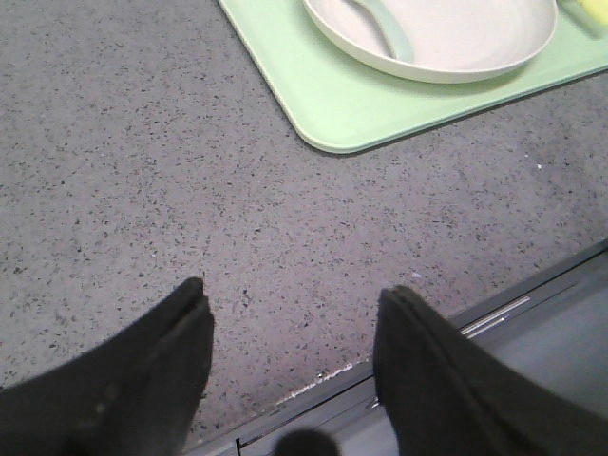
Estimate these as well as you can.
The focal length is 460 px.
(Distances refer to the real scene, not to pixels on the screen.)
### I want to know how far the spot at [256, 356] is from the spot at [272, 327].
1.8cm.

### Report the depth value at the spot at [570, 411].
6.9cm.

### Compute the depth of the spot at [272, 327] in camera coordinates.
25.9cm.

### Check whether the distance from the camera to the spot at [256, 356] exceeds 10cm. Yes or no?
Yes.

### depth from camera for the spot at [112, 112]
33.3cm.

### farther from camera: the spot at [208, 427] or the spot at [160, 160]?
The spot at [160, 160].

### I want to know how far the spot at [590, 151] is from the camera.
35.1cm.

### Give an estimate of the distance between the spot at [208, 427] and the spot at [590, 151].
32.4cm.

